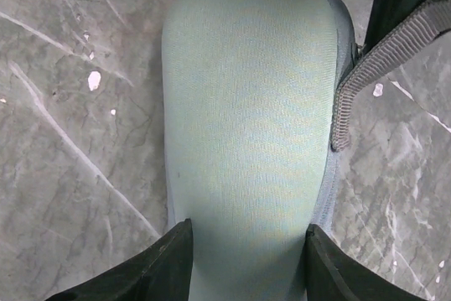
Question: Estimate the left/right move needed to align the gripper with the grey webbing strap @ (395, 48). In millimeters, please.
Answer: From here, 53 mm to the right.

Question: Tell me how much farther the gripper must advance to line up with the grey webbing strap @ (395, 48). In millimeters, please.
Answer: 40 mm from the fingertips.

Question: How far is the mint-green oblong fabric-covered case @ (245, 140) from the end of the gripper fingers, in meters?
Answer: Roughly 0.04 m.

